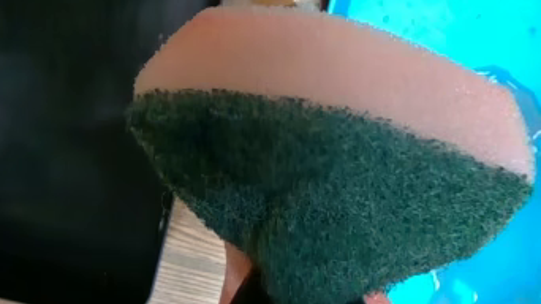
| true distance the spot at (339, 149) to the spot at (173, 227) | 30 cm. |
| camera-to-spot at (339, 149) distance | 6 cm. |
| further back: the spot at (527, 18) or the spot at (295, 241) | The spot at (527, 18). |
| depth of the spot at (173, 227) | 35 cm. |
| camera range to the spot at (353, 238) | 7 cm. |
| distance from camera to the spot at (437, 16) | 31 cm. |
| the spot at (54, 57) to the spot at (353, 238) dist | 30 cm. |
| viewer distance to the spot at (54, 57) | 32 cm. |
